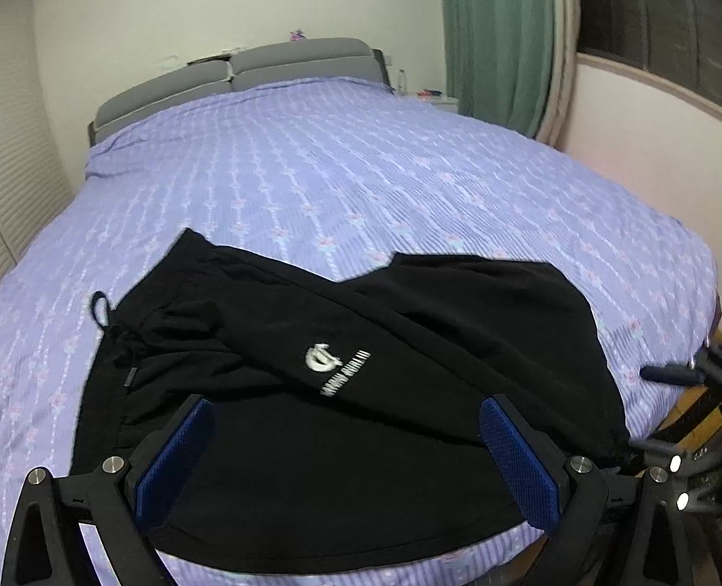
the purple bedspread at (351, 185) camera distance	511mm.
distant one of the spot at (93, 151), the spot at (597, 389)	The spot at (93, 151).
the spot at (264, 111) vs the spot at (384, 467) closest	The spot at (384, 467).
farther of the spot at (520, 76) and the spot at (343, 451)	The spot at (520, 76).
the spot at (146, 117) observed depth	1272mm.
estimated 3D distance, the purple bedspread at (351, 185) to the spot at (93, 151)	1488mm.
